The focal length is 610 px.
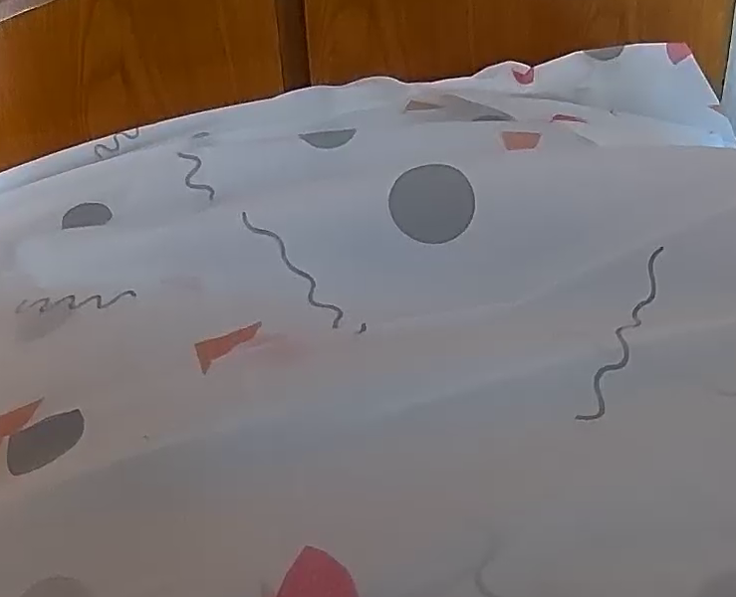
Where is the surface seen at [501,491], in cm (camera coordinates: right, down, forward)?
(3.2, 4.6, 13.8)

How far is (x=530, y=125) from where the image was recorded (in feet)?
1.113

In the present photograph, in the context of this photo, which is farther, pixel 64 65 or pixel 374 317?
pixel 64 65

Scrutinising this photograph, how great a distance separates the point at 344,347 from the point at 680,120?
0.302 meters

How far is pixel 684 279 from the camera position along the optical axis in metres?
0.197

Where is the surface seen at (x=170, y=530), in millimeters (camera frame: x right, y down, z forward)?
(-50, 54, 139)

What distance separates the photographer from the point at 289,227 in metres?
0.238

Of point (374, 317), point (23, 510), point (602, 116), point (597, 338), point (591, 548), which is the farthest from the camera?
point (602, 116)

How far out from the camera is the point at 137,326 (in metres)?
0.229

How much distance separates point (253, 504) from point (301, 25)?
0.374m

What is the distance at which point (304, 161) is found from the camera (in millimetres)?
305

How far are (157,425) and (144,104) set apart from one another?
0.318 m

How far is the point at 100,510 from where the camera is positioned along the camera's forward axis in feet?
0.481

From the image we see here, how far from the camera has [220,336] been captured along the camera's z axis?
21.3cm

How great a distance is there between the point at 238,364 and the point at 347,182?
0.271ft

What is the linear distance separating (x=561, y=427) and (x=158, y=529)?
108 millimetres

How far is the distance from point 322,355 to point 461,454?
0.062 metres

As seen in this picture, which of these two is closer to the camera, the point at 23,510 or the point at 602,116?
the point at 23,510

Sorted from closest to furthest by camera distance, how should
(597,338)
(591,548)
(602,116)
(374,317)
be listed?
(591,548) < (597,338) < (374,317) < (602,116)

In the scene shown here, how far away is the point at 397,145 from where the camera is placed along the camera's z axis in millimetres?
312

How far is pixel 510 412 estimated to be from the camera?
16.2 centimetres

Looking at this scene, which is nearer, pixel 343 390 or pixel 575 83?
pixel 343 390

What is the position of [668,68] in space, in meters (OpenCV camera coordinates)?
(0.182, -0.163, 0.347)
